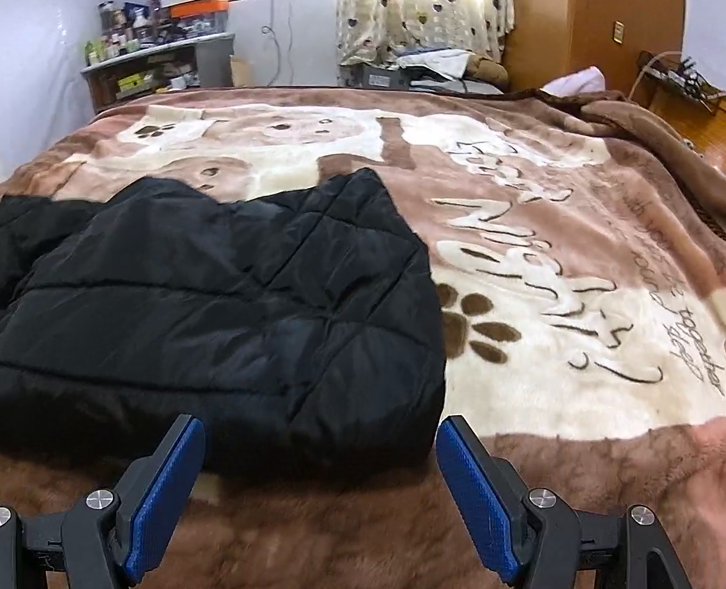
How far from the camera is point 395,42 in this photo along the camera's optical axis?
1.68 metres

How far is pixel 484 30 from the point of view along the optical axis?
1541 mm

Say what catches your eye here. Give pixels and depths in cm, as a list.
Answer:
- jacket [196,315]: 23.1 cm
- cluttered shelf [153,62]: 149.0 cm

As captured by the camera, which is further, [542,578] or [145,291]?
[145,291]

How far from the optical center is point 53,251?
261 mm

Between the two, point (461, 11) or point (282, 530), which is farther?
point (461, 11)

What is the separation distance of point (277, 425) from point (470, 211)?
0.47 metres

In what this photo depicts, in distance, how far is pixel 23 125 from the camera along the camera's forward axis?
1020 mm

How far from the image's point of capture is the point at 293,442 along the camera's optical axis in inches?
8.14

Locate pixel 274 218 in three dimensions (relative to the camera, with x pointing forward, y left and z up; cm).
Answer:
(29.3, 6.9, 6.1)

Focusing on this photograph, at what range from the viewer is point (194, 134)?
0.86 m

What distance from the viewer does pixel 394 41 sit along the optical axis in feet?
5.50

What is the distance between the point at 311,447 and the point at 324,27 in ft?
6.86

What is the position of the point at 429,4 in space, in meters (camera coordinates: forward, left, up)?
(1.528, -0.391, 1.494)

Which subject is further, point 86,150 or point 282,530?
point 86,150

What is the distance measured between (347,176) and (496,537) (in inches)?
11.93

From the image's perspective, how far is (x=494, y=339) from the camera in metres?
0.36

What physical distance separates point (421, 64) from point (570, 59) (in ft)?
2.53
